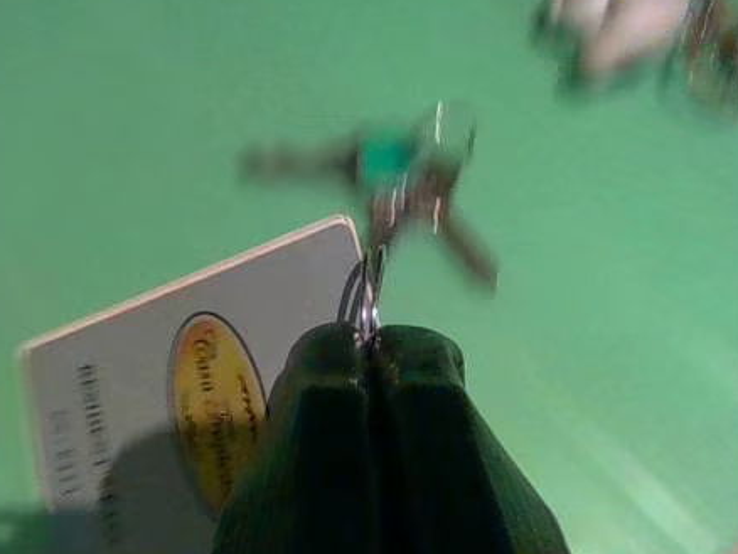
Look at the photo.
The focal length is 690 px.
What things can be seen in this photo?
Keys on a ring, a card with a yellow oval logo, dark gripper fingers, a green surface, and a blurry object in the top right corner
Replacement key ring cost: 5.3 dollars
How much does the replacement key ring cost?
5.3 dollars
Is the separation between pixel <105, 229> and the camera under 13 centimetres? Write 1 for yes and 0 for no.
0
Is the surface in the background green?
Yes, the background surface is green.
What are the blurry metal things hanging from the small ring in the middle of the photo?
A bunch of keys
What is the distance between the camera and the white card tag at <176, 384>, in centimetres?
15.5
